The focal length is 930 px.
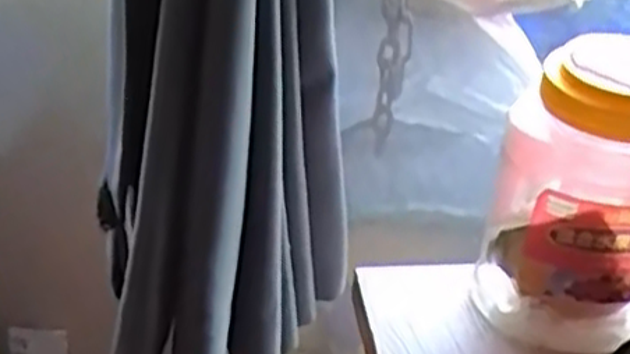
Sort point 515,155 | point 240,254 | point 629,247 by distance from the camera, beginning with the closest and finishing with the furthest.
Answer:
point 629,247 < point 515,155 < point 240,254

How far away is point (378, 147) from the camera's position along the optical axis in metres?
1.12

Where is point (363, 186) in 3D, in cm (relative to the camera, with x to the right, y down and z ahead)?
(6.1, 1.2, 118.5)

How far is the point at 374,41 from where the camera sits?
1.01m

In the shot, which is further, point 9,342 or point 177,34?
point 9,342

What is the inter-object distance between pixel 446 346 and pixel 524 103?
0.15 meters

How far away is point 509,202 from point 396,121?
51.9 centimetres

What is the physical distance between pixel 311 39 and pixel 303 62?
0.052ft

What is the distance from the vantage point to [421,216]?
1325 millimetres

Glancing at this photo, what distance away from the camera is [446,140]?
117.8 cm

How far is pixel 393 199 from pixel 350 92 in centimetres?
25.2

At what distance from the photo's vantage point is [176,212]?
583mm

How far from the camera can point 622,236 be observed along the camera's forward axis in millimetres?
503

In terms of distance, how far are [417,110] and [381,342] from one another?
601mm

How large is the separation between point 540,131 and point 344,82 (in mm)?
518

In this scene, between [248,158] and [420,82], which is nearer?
[248,158]

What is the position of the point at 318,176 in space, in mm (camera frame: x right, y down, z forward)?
(3, -1, 672)

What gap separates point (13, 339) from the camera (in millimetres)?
1099

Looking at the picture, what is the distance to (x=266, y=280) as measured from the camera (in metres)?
0.65

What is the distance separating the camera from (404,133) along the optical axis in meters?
1.12

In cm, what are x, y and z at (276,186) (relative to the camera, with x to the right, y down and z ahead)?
(-2.6, 0.6, 62.5)

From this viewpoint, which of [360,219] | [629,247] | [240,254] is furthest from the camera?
[360,219]

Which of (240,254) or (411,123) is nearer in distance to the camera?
(240,254)
